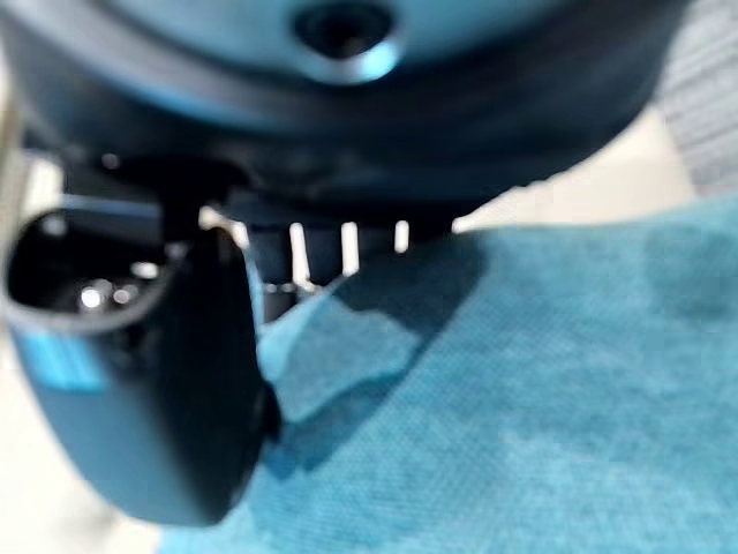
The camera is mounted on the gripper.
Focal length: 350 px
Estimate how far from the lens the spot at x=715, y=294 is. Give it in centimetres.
around 10.5 cm
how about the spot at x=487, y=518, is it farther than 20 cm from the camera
no
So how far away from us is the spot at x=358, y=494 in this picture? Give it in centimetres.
around 9.5 cm
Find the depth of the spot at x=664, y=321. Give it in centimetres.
around 10.3 cm
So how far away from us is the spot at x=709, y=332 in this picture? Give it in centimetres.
around 10.1 cm
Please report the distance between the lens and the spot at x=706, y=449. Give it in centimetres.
around 8.9 cm
